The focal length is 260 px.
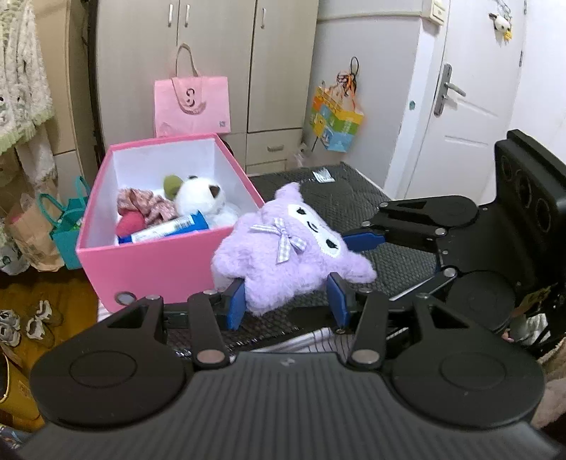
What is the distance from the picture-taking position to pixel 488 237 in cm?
14.1

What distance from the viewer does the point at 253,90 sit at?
1.154m

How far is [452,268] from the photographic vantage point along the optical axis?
136 millimetres

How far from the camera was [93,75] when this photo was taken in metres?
0.772

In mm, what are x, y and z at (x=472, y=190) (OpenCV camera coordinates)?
(1105, -166, 1285)

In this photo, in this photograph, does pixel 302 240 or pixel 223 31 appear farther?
pixel 223 31

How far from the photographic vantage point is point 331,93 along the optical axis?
1026 millimetres

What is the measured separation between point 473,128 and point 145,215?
1360mm

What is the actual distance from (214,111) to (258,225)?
973 millimetres

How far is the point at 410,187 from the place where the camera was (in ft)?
3.470

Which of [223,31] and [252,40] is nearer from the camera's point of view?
[223,31]

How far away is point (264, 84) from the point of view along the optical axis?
1166 mm

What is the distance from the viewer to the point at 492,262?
0.125 m

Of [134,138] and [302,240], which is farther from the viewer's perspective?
[134,138]

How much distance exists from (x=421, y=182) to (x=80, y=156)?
1596mm

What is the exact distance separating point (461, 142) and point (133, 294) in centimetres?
133.2

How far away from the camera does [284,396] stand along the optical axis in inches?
1.73

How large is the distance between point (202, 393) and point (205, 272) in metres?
0.225

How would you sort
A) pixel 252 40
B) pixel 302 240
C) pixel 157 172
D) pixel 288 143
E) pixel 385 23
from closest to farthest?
pixel 302 240, pixel 157 172, pixel 385 23, pixel 252 40, pixel 288 143

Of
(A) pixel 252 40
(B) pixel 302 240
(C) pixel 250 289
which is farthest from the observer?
(A) pixel 252 40

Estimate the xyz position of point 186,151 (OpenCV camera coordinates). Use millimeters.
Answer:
(-183, -122, 451)

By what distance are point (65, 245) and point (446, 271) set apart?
111.5 cm

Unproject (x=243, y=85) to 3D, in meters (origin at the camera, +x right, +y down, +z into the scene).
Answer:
(-0.198, -0.620, 1.117)
